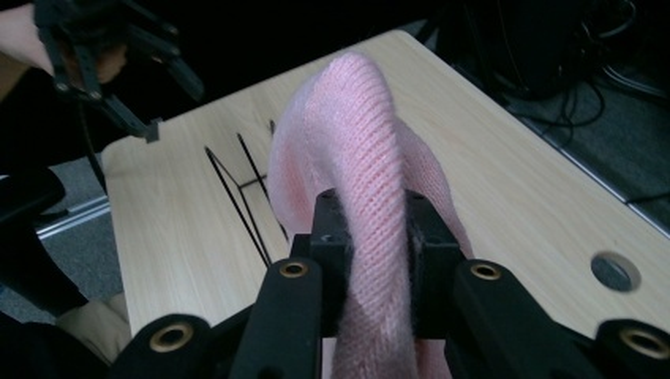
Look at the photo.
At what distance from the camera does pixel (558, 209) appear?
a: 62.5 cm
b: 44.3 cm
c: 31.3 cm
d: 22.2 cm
b
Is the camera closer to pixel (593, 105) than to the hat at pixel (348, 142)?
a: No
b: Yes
a
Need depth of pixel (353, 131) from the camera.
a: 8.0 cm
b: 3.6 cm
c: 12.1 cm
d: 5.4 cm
a
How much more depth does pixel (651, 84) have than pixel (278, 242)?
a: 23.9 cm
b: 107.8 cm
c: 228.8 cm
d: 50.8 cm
b
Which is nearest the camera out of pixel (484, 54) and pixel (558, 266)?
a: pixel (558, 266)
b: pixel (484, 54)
a
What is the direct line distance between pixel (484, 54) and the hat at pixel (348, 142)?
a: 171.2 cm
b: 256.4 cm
a
